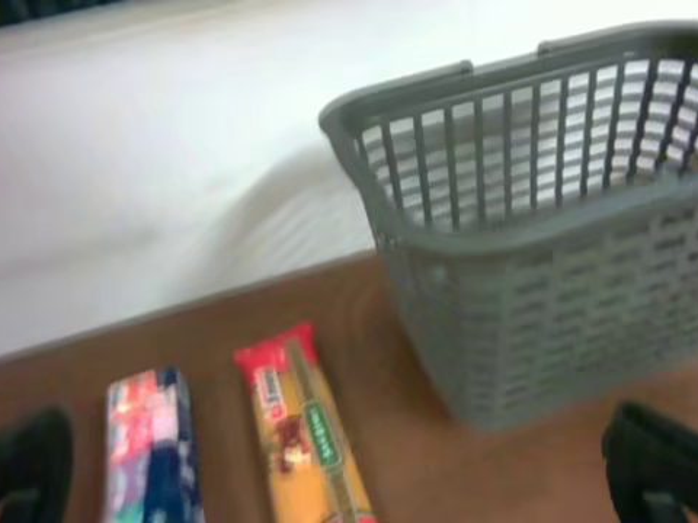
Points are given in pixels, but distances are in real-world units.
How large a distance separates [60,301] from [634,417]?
2.406 feet

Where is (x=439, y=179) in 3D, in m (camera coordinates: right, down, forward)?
(0.108, -0.097, 0.558)

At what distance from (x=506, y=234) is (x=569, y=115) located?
369 mm

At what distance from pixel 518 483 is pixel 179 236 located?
50.7 centimetres

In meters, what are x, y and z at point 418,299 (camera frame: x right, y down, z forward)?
(0.055, 0.031, 0.374)

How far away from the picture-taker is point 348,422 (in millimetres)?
503

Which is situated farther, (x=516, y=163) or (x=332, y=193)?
(x=332, y=193)

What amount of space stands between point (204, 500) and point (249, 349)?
169 millimetres

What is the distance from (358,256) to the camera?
0.726 metres

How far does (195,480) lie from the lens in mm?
468

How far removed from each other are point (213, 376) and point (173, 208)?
0.224 metres

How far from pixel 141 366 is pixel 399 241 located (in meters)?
0.471

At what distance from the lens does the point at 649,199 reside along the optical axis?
27.2cm

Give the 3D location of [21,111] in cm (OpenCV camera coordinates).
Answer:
(-35.9, -16.5, 52.8)

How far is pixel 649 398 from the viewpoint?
18.13 inches

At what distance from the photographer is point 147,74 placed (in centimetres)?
53.6

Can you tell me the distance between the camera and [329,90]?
0.589 meters

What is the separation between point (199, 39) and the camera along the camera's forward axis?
528 mm

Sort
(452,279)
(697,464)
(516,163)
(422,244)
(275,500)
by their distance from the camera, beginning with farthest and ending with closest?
(516,163) > (275,500) > (452,279) > (422,244) > (697,464)

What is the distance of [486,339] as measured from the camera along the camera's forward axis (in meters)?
0.345

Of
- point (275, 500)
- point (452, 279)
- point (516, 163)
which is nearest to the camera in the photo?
point (452, 279)

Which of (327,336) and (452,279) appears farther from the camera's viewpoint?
(327,336)

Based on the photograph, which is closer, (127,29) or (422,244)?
(422,244)
